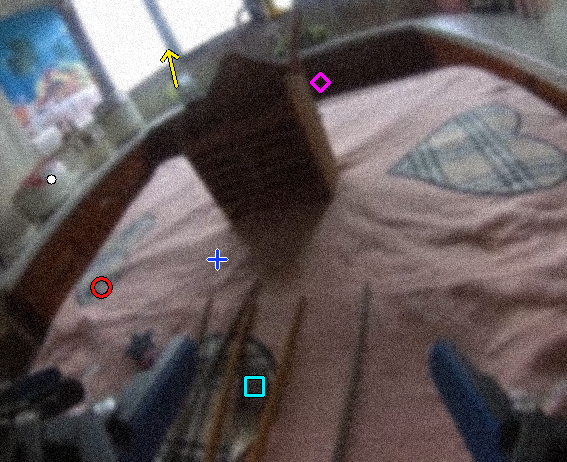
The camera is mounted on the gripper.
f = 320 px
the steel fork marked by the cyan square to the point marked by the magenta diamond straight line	137.9 cm
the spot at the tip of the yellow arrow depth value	198.9 cm
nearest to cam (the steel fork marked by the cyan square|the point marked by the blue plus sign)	The steel fork marked by the cyan square
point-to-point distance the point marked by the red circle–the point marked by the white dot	109.9 cm
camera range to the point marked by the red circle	42.8 cm
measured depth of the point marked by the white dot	114.1 cm
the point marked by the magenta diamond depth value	132.3 cm
